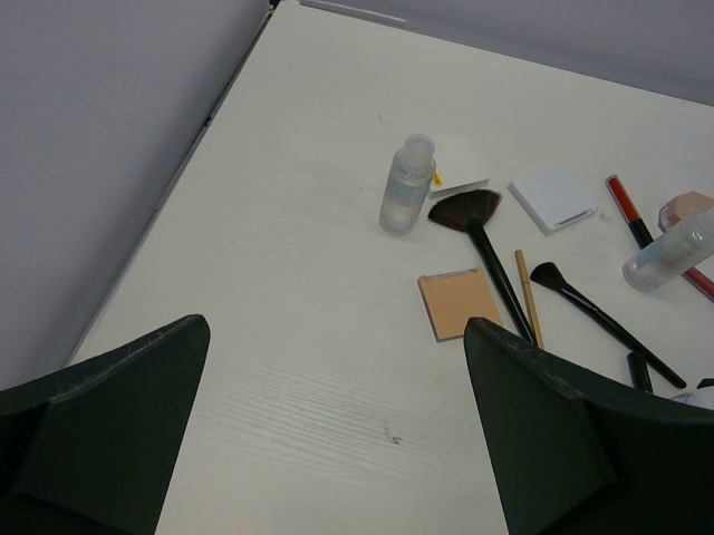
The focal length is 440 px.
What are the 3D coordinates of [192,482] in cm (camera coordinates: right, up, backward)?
(-12.6, -16.3, -34.1)

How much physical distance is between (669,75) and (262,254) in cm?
64.4

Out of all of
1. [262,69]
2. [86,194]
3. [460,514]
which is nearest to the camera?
[460,514]

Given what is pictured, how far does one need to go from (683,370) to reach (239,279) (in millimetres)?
443

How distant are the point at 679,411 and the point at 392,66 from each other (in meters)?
0.606

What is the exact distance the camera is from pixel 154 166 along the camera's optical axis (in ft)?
1.555

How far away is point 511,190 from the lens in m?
0.502

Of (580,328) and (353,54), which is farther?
(353,54)

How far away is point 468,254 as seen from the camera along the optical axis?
46.0 cm

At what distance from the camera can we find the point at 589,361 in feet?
1.365

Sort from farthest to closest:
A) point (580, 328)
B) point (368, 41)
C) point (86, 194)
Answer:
point (368, 41) → point (580, 328) → point (86, 194)

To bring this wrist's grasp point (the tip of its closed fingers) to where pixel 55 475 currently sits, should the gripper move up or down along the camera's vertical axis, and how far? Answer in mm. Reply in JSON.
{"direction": "down", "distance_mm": 18}

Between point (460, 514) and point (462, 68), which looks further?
point (462, 68)

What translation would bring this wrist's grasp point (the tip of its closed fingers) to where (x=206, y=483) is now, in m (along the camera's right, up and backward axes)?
(-0.109, -0.147, -0.192)

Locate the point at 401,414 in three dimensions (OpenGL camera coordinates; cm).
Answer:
(4.3, -12.1, -37.9)

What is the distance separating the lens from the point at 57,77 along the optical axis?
0.320m

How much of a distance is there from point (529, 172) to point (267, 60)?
0.367 metres

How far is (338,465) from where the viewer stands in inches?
13.99

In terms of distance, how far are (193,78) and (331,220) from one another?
0.802 ft

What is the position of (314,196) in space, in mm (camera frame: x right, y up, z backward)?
(-42, 86, -478)

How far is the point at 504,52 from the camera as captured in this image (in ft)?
2.119

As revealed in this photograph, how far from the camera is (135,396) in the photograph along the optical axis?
101 mm

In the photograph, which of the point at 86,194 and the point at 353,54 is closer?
the point at 86,194

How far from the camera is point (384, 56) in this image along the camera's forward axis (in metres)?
0.598

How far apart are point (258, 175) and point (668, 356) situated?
463mm

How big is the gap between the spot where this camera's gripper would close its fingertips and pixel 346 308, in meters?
0.271

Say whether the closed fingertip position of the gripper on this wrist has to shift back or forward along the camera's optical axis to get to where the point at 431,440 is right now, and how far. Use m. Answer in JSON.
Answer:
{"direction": "forward", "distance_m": 0.221}
